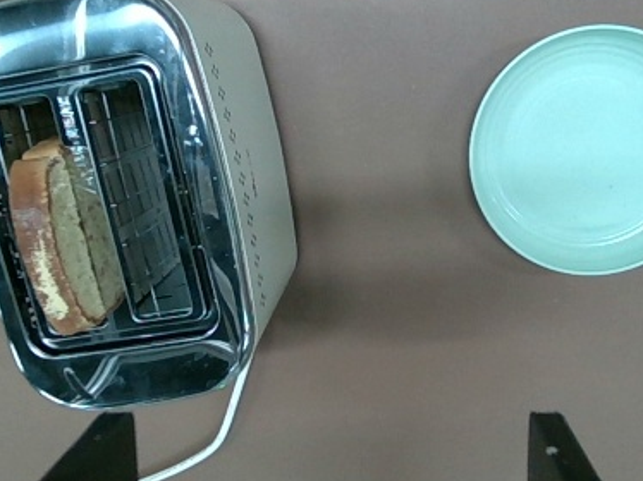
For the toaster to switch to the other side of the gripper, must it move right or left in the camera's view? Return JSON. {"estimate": "right"}
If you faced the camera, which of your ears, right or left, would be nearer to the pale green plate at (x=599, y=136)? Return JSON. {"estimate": "left"}
